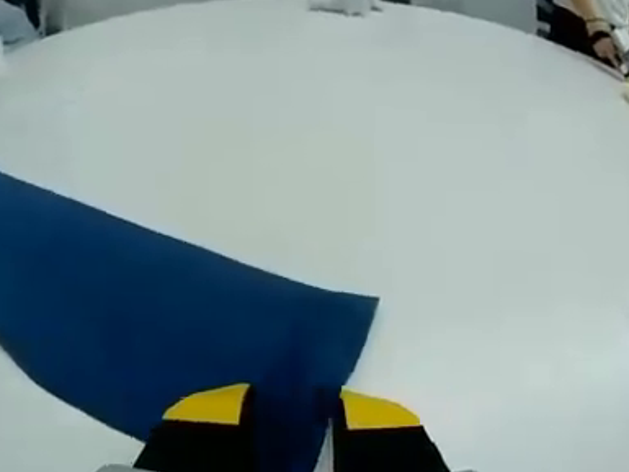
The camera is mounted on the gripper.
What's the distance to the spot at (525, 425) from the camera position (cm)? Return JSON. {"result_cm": 11.3}
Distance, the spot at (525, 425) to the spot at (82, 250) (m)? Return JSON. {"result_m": 0.240}
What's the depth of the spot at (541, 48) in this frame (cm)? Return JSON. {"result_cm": 64.6}
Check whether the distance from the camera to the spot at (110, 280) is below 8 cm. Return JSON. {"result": false}
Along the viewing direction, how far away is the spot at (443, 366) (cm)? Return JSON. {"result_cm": 13.5}
